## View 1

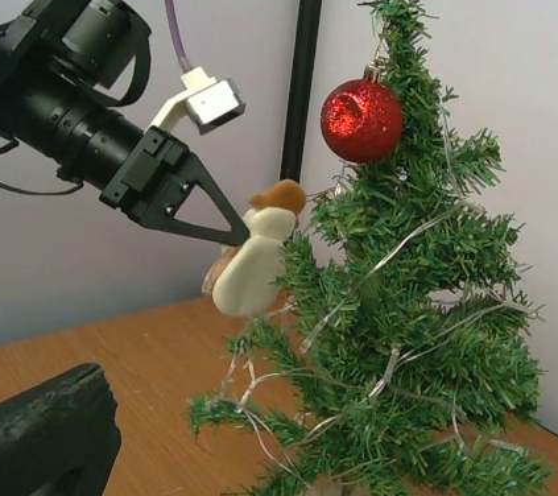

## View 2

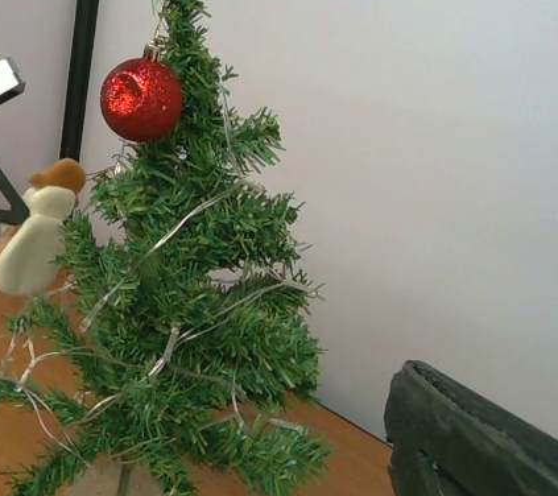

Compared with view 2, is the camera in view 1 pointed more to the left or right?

Left.

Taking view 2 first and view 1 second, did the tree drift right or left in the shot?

Right.

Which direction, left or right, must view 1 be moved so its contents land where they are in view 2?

Left.

